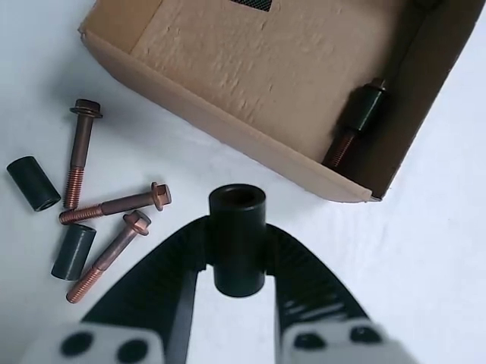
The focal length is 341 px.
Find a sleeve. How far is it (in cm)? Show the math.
Location: (237, 254)
Opposite edges: (237, 184), (239, 297)
Size in pixels = √((239 - 237)² + (297 - 184)²) = 113 px
Actual size ≈ 4.4 cm
Depth = focal length × actual size / size in pixels = 341 × 4.4 / 113 = 13.3 cm
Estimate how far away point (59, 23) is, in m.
0.245
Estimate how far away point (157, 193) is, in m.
0.229
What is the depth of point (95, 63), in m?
0.246
